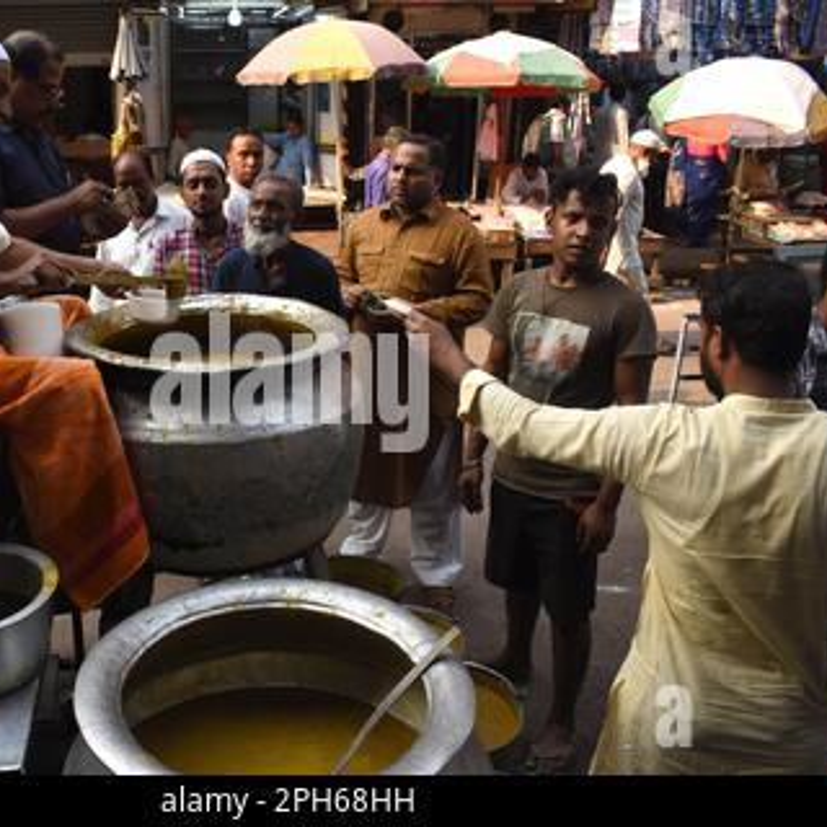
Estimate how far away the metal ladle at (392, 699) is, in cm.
215.7
